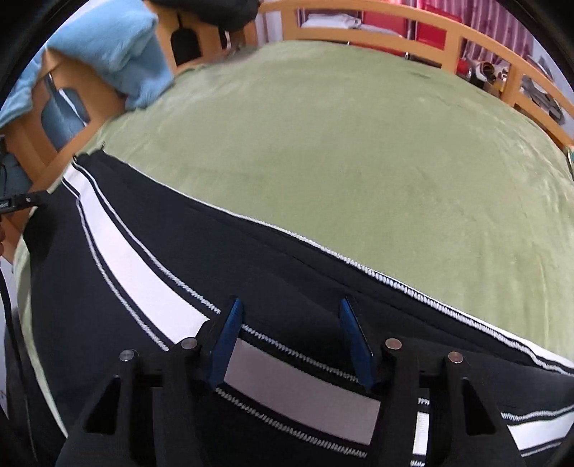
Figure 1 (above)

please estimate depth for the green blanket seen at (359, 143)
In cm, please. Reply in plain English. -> 22.7 centimetres.
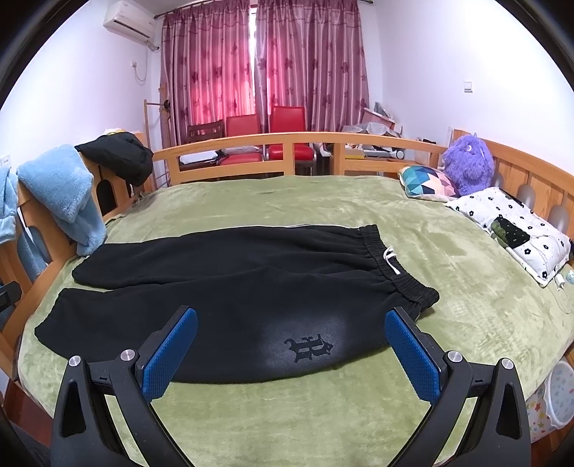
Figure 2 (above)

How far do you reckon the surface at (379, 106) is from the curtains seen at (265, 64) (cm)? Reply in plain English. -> Estimated: 127.4 centimetres.
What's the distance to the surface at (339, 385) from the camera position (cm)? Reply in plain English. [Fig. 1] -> Depth: 9.5 centimetres.
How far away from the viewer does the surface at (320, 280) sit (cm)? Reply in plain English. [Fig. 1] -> The depth is 12.1 centimetres.
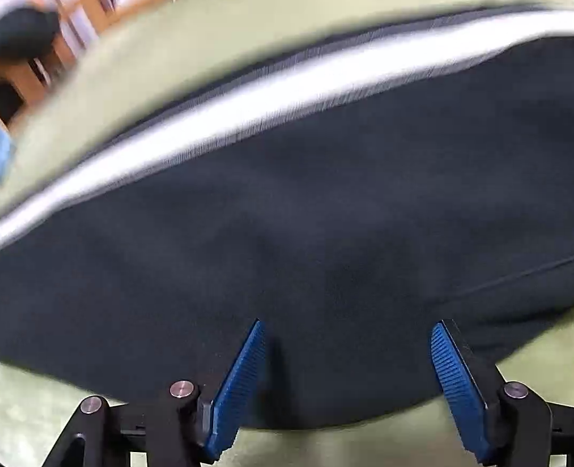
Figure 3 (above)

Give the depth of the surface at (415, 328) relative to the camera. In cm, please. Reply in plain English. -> 12.4 centimetres, roughly.
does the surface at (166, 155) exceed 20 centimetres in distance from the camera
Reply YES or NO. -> YES
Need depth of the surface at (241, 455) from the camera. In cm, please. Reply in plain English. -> Looks like 12.8 centimetres.
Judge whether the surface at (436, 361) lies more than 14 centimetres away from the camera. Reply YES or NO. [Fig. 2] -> NO
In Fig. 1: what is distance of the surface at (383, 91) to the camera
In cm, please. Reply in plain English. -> About 32.6 centimetres from the camera.
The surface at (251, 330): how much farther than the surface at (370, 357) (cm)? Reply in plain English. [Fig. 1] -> Looks like 4.7 centimetres.
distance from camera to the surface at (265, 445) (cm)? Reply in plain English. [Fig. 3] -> It's about 12.7 centimetres away.
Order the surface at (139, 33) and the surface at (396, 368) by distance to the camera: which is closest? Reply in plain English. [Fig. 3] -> Should be the surface at (396, 368).
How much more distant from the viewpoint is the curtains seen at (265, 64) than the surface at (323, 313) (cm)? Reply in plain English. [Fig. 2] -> 138.0 centimetres.
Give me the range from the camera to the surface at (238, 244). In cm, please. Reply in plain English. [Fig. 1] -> Maybe 13.9 centimetres.
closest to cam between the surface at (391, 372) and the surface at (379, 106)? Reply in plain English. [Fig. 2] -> It looks like the surface at (391, 372) is nearer.
